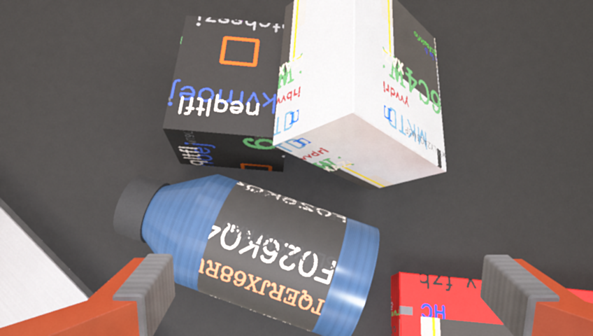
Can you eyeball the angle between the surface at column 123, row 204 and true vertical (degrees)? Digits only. 75
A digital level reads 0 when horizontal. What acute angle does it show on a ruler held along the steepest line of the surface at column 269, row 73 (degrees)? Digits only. 0
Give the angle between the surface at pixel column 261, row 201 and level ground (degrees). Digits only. 35
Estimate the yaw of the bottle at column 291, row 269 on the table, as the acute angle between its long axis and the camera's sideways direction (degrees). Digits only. 18
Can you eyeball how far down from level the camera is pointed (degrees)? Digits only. 67
